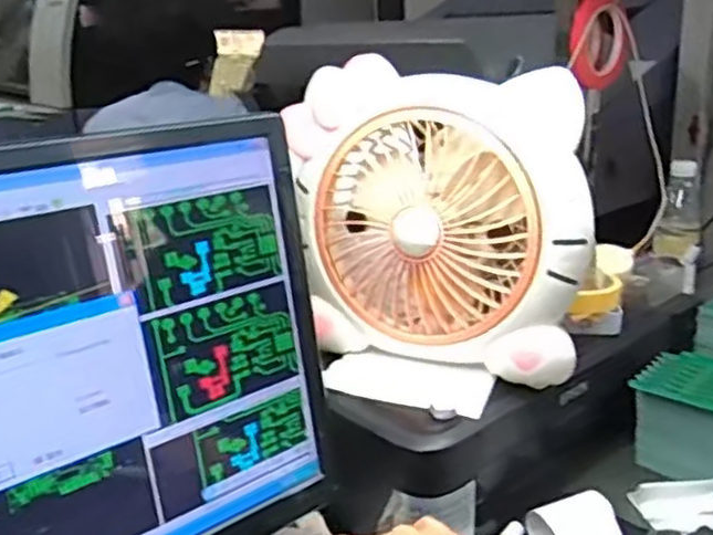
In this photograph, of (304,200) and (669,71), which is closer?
(304,200)

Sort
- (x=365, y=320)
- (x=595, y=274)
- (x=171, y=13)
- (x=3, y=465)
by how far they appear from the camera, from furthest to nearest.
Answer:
(x=171, y=13) → (x=595, y=274) → (x=365, y=320) → (x=3, y=465)

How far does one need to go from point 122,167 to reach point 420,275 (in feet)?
0.872

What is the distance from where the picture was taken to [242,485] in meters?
0.546

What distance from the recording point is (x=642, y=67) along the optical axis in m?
1.799

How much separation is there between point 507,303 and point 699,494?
25.6 cm

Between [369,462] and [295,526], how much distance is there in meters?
0.098

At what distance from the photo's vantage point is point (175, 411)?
1.682ft

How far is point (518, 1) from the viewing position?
212.1 cm

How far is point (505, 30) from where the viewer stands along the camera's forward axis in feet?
5.299

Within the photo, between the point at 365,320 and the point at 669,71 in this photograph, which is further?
the point at 669,71

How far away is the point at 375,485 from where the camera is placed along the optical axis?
0.609m

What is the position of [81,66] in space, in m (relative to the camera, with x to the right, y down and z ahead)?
(-0.900, -0.656, 2.528)

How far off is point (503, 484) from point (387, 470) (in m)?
0.132

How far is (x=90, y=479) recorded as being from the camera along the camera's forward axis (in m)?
0.476

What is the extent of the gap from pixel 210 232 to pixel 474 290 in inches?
8.93

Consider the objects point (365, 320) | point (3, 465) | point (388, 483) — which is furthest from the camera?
point (365, 320)

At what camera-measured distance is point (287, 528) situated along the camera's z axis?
2.110ft

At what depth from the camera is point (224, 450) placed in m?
0.536

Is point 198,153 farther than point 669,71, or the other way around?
point 669,71

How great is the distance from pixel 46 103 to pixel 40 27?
285 millimetres

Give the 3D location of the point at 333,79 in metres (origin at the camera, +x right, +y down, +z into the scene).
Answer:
(-0.020, -0.160, 0.652)

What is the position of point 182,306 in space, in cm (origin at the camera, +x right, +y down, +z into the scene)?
(-11.5, 2.6, 51.0)
